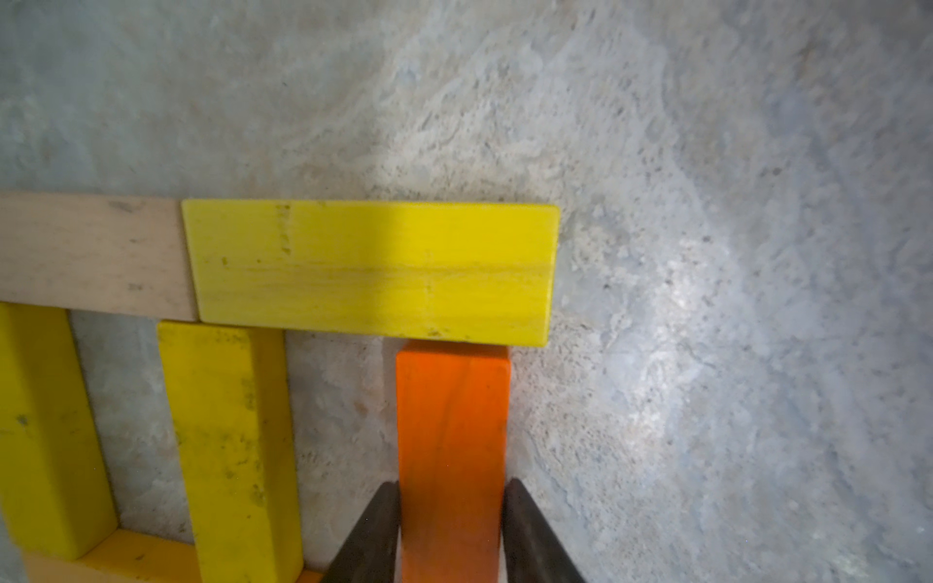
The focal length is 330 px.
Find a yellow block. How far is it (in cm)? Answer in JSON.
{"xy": [409, 270], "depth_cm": 7.5}
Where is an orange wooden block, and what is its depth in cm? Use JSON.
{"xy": [452, 379], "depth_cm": 7.8}
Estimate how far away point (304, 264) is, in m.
0.078
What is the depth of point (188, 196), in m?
0.089
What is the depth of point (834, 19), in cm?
6.4
